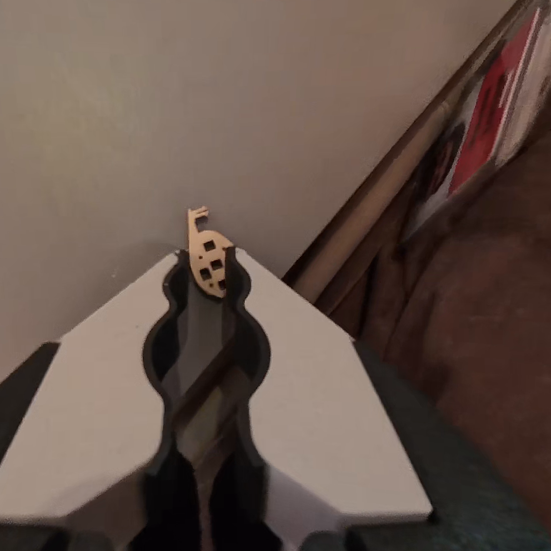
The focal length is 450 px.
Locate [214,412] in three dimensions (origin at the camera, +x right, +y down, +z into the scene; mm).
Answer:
(-22, 48, 151)

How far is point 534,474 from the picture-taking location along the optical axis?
0.132 meters

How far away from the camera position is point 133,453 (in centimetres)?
6.8

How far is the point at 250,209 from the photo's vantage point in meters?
0.161

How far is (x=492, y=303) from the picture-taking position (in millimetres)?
162

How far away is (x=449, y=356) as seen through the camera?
0.522 feet

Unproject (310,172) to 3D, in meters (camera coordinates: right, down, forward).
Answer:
(0.011, -0.037, 0.170)

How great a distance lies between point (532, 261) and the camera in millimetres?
165

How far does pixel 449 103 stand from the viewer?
19.4 centimetres

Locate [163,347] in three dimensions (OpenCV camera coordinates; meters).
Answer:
(-0.026, 0.016, 0.097)

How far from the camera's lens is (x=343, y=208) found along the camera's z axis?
0.177 metres

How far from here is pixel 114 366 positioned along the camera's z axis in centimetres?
8.5
